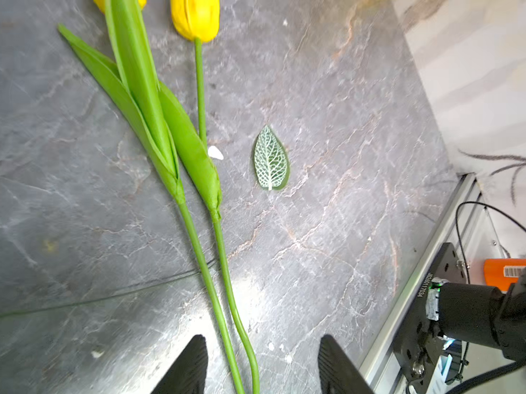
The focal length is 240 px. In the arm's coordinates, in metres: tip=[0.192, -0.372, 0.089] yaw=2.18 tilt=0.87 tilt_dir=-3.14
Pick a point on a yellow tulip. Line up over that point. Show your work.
Yellow tulip: at (195, 14)
Where the gripper would land: (195, 316)
Offset right in the image ≈ -0.021 m
Offset up in the image ≈ 0.182 m
Image right, in the arm's axes = (cos(yaw), sin(yaw)) = (cos(2.18), sin(2.18)) = (-0.572, 0.820)
Image up, in the arm's axes = (-sin(yaw), cos(yaw)) = (-0.820, -0.572)
Move = offset right · image right + offset up · image up = -0.021 · (-0.572, 0.820) + 0.182 · (-0.820, -0.572) = (-0.137, -0.121) m
Target = tip + move = (0.192, -0.372) + (-0.137, -0.121) = (0.055, -0.493) m
Distance to move = √((-0.137)² + (-0.121)²) = 0.183 m
Lined up before moving (within 0.02 m)? 0.183 ≥ 0.02, so no
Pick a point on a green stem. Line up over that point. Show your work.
Green stem: at (183, 206)
Where the gripper would land: (195, 316)
Offset right in the image ≈ -0.016 m
Offset up in the image ≈ 0.065 m
Image right, in the arm's axes = (cos(yaw), sin(yaw)) = (cos(2.18), sin(2.18)) = (-0.572, 0.820)
Image up, in the arm's axes = (-sin(yaw), cos(yaw)) = (-0.820, -0.572)
Move = offset right · image right + offset up · image up = -0.016 · (-0.572, 0.820) + 0.065 · (-0.820, -0.572) = (-0.044, -0.050) m
Target = tip + move = (0.192, -0.372) + (-0.044, -0.050) = (0.148, -0.422) m
Distance to move = √((-0.044)² + (-0.050)²) = 0.067 m
Lined up before moving (within 0.02 m)? 0.067 ≥ 0.02, so no
